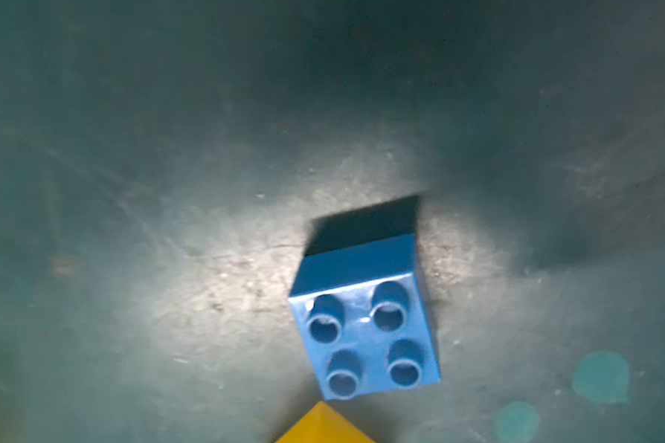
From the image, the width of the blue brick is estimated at 0.031 m.
